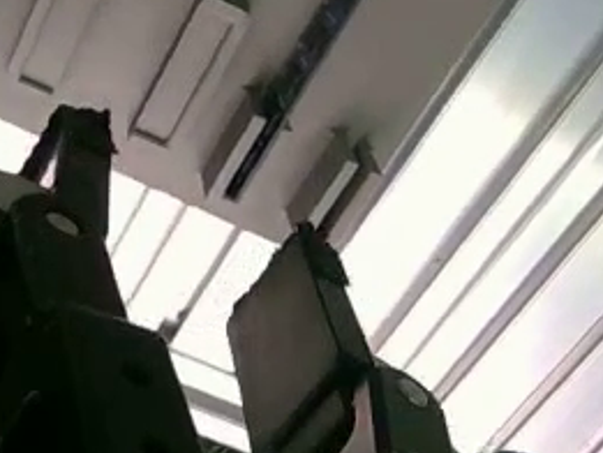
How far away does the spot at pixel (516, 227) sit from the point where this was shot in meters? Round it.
0.37 m
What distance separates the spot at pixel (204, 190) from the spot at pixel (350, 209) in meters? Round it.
0.05 m
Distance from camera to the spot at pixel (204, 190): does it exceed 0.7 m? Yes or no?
no
